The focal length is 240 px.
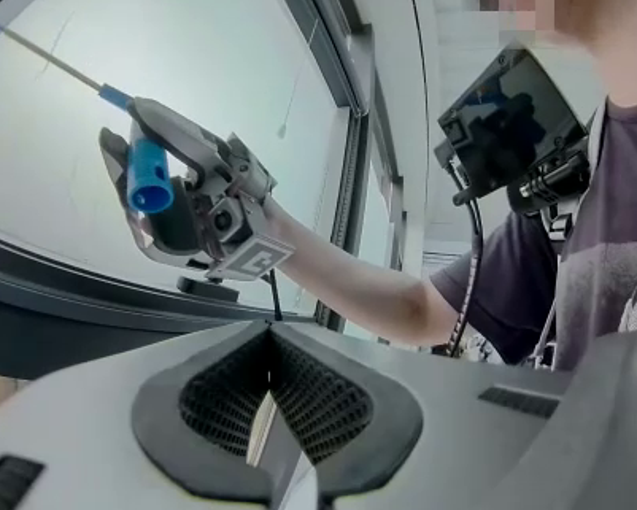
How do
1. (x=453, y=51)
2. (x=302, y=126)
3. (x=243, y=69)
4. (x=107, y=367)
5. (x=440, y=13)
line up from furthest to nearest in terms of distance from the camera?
(x=453, y=51) > (x=440, y=13) > (x=302, y=126) > (x=243, y=69) > (x=107, y=367)

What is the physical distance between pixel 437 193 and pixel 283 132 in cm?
293.5

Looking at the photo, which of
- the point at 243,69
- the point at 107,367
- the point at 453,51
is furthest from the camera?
the point at 453,51

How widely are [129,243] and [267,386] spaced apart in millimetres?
244

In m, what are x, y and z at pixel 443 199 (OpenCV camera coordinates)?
(1.695, -0.683, 3.073)

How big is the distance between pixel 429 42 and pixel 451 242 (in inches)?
151.11

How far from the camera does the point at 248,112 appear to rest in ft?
1.302

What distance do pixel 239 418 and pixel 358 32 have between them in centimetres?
156.6

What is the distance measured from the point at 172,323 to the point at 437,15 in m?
1.967

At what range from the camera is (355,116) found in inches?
31.84

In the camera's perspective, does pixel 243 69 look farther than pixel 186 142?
Yes

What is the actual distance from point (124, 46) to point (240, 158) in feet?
0.739

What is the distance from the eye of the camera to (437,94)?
4.871 feet

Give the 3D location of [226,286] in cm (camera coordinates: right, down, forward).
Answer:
(-14.3, 5.4, 36.4)

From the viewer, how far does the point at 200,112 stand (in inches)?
11.61

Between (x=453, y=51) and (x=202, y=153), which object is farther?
(x=453, y=51)

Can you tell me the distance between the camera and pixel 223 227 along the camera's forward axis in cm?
18.9

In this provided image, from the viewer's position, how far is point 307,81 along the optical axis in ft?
1.962

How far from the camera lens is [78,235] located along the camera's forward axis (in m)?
0.175

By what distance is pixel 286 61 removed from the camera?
1.603 feet

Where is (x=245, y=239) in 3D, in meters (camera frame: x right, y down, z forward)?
(-0.059, -0.012, 0.190)

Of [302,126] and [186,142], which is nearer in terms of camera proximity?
[186,142]

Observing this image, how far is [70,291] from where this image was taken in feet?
0.486
